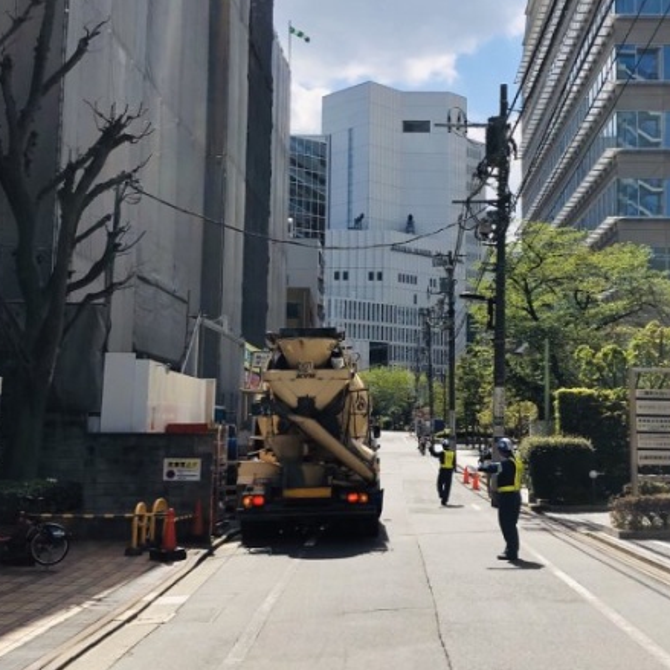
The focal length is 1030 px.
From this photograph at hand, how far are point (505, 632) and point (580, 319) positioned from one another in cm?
2707

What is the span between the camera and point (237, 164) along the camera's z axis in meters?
39.5

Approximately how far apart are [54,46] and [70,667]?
56.0ft

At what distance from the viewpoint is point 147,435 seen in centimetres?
1981

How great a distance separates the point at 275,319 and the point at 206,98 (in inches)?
887

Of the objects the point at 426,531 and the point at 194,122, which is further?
the point at 194,122

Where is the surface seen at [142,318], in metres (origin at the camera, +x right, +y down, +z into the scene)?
(-4.93, -0.44, 26.91)

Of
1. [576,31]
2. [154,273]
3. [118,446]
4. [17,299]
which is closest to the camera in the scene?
[118,446]

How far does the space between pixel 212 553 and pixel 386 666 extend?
8662 millimetres

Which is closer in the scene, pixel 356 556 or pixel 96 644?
pixel 96 644

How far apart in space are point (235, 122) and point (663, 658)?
107 feet

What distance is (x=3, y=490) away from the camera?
1640cm

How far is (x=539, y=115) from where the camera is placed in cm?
7539

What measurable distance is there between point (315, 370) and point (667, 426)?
8.01 meters

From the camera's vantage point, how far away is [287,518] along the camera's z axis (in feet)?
57.6

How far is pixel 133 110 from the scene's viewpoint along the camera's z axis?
26586mm

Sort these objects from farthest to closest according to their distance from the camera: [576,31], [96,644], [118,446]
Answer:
[576,31] > [118,446] > [96,644]

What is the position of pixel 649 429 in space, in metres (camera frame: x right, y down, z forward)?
(6.60, 1.99, 21.48)

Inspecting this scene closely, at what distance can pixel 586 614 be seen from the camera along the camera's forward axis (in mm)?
10930

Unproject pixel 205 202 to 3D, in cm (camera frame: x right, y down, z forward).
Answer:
(-445, -457, 3571)

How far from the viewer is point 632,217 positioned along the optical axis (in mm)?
56091

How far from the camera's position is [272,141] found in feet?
178
